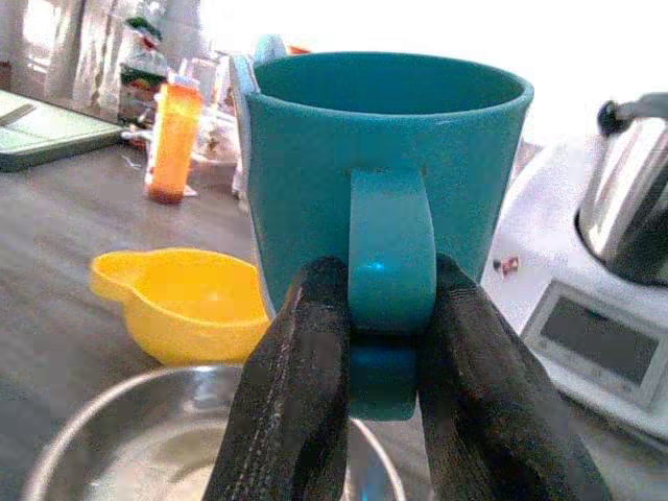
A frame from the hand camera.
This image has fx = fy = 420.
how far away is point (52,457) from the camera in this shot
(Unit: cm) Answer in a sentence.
From where the picture was taken, point (52,457) is about 17.7 cm away.

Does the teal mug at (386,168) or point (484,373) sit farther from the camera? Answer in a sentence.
Checking the teal mug at (386,168) against point (484,373), the farther from the camera turns out to be the teal mug at (386,168).

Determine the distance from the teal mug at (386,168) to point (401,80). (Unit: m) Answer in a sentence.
The teal mug at (386,168) and point (401,80) sit about 0.083 m from each other.

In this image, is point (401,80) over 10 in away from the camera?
no

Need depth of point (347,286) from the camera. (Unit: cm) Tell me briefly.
The range from the camera to point (347,286) is 7.8 cm.

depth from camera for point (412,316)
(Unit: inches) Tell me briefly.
From the lens, point (412,316) is about 2.9 in away.

